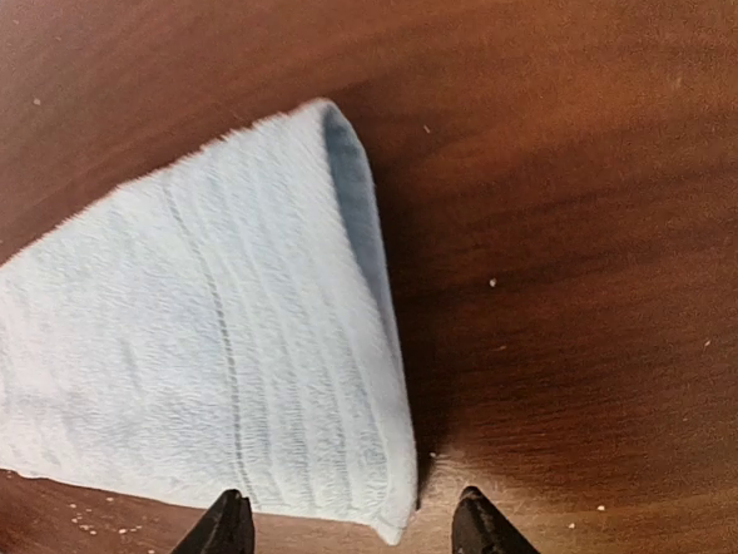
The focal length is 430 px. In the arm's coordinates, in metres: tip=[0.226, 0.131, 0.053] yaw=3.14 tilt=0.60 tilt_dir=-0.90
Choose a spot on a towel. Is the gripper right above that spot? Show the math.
Towel: at (188, 345)
Spot straight below the gripper: (396, 460)
Gap right in the image ≈ -0.086 m
Gap up in the image ≈ 0.034 m
Image right, in the arm's axes = (cos(yaw), sin(yaw)) = (cos(3.14), sin(3.14)) = (-1.000, 0.002)
Image up, in the arm's axes = (-sin(yaw), cos(yaw)) = (-0.002, -1.000)
Move = gap right × image right + gap up × image up = -0.086 × (-1.000, 0.002) + 0.034 × (-0.002, -1.000) = (0.086, -0.034) m
Target = tip + move = (0.226, 0.131) + (0.086, -0.034) = (0.312, 0.097) m
Length of the move = √(0.086² + (-0.034)²) = 0.092 m
Lined up (within 0.02 m)? 0.092 ≥ 0.02, so no
